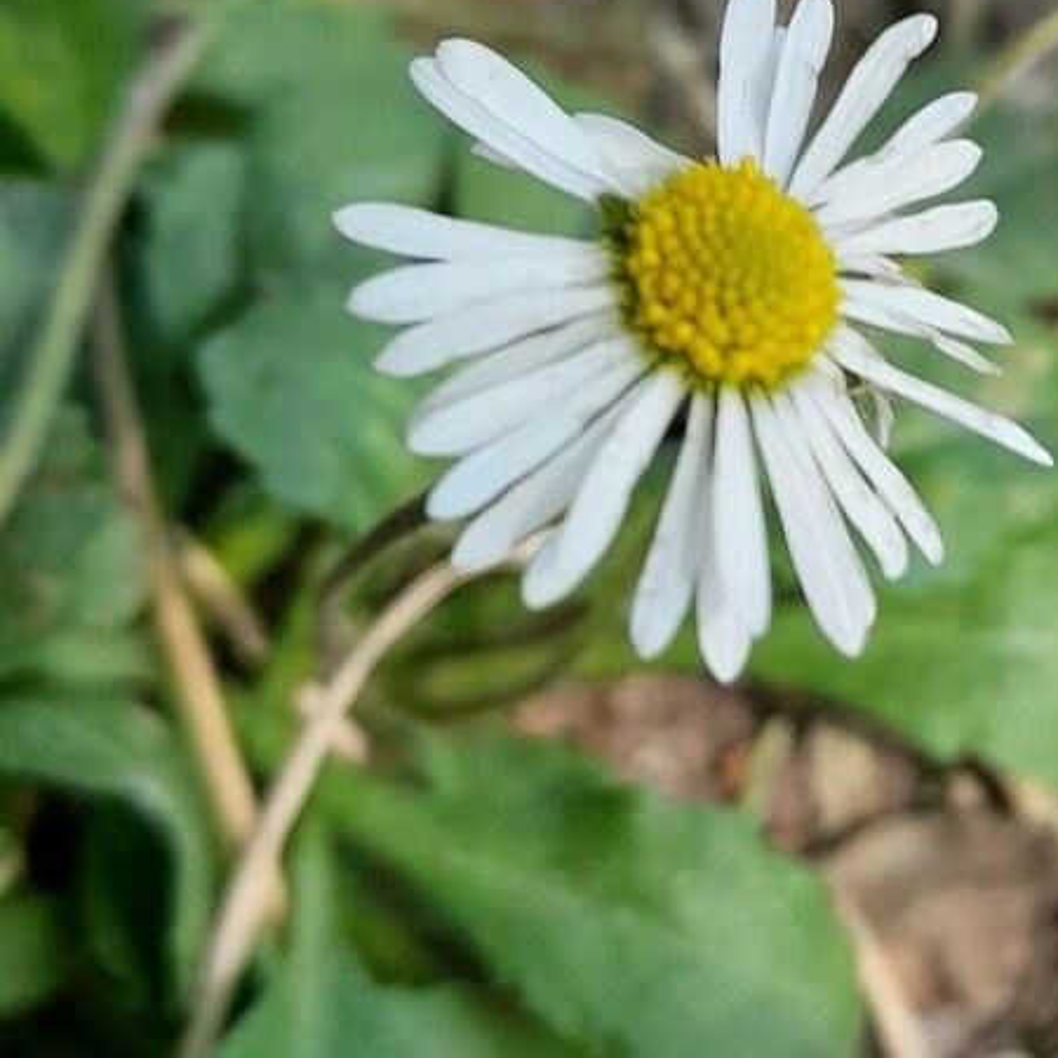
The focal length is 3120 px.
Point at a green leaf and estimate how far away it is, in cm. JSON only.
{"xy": [612, 901], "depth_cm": 13.3}
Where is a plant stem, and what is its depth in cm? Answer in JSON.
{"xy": [170, 584], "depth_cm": 13.7}
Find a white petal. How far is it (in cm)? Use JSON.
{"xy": [675, 539], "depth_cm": 10.1}
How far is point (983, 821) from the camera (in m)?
0.155
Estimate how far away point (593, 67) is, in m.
0.171
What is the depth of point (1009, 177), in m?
0.160
